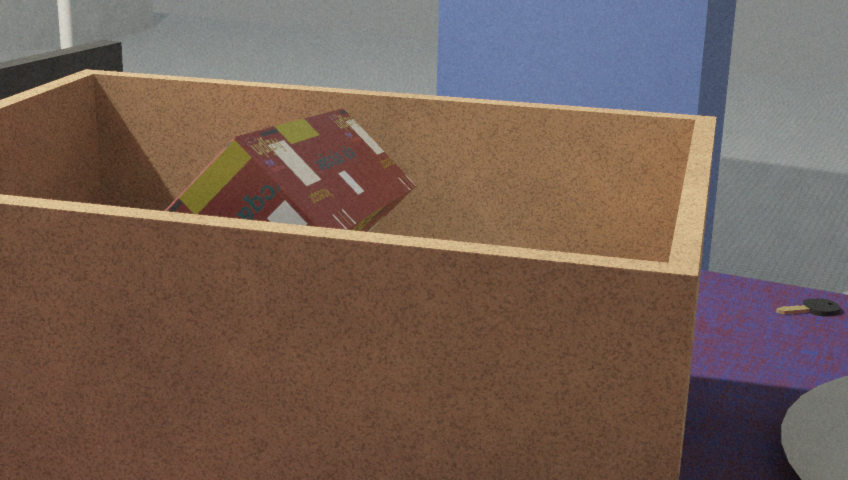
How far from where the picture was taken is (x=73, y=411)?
51.5 cm

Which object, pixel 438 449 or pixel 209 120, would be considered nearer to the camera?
pixel 438 449

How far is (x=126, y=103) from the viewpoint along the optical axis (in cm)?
74.3

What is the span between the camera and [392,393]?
1.558 ft

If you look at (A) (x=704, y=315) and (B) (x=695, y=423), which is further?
(A) (x=704, y=315)

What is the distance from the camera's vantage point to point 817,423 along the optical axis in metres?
0.670

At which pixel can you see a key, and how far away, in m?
(812,308), 0.854 m

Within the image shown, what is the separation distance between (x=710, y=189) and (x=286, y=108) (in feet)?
5.795

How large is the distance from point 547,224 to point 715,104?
1668 millimetres

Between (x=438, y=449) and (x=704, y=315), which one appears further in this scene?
(x=704, y=315)

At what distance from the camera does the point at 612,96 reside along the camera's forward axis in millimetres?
2212

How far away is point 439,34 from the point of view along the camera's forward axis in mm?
2326

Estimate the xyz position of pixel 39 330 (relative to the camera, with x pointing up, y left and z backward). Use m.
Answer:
(-0.037, 0.159, -0.507)

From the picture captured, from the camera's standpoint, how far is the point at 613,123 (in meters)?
0.674

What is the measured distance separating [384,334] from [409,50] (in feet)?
16.299

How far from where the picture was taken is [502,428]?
1.535 feet

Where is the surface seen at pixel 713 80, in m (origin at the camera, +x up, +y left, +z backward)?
(0.291, -0.528, -2.232)

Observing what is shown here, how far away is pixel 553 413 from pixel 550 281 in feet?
0.173
